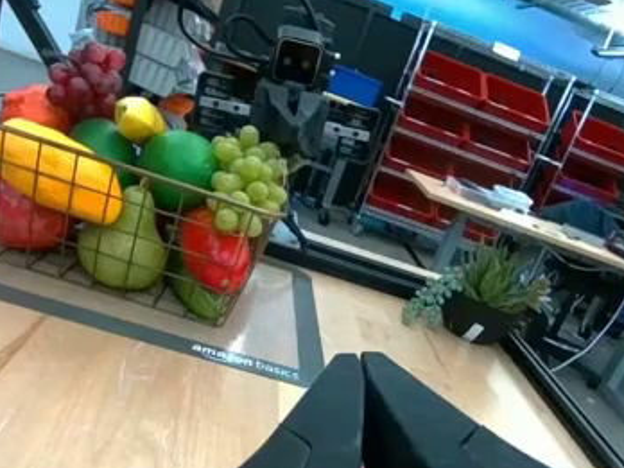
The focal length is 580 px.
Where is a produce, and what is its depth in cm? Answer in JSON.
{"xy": [24, 158], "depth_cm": 44.9}
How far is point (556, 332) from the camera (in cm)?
333.6
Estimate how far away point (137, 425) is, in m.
0.36
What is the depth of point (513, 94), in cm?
435.9
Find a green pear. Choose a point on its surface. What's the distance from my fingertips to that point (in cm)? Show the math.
Where the fingertips would meet: pixel (355, 375), depth ≈ 10.9 cm
Green pear: pixel (121, 246), depth ≈ 49.0 cm
Ahead = object depth - fingertip depth = 49.0 - 10.9 = 38.1 cm
Right of the fingertips ≈ -16.1 cm
Down from the fingertips ≈ -4.4 cm
Total distance = √(ahead² + right² + down²) = √(38.1² + (-16.1)² + (-4.4)²) = 41.6 cm
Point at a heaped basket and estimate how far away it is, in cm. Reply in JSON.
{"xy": [180, 266], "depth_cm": 52.6}
